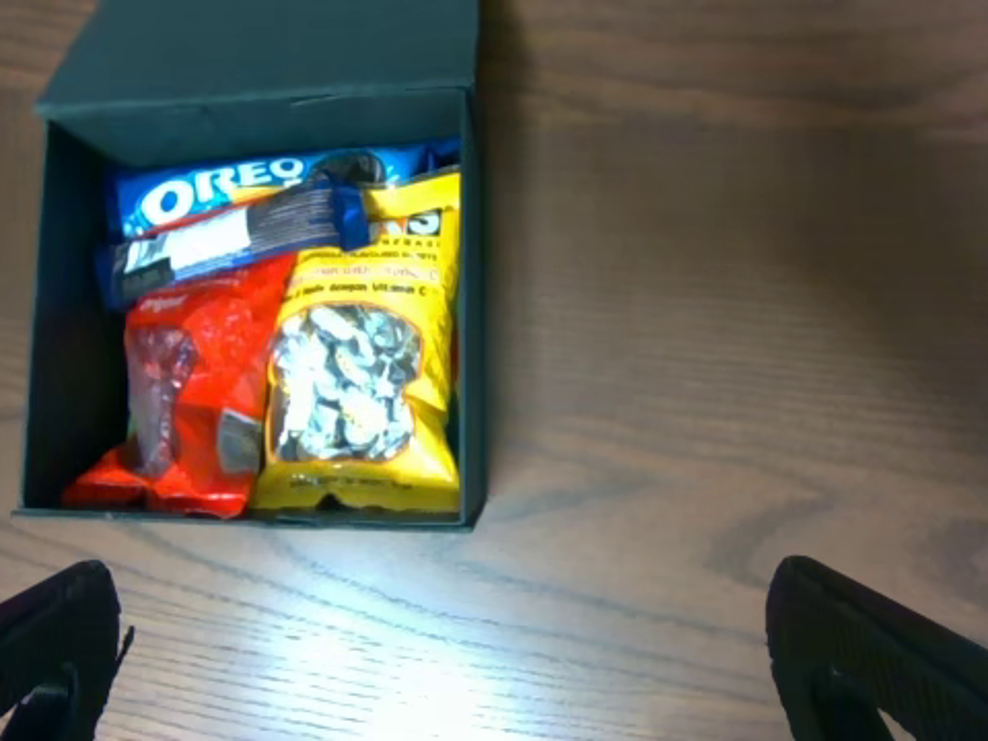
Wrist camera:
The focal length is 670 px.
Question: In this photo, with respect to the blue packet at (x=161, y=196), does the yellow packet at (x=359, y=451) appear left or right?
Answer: right

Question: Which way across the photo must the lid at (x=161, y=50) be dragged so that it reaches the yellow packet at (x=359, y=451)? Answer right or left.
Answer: right

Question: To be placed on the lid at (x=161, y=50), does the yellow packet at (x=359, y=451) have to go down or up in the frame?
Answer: up

